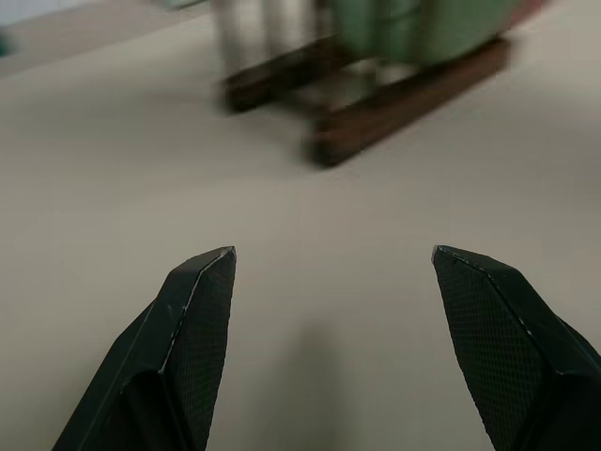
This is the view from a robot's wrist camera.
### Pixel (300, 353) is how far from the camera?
approximately 4.7 in

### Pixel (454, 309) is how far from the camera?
approximately 3.6 in

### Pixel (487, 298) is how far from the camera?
approximately 2.9 in

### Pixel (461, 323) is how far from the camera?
approximately 3.4 in

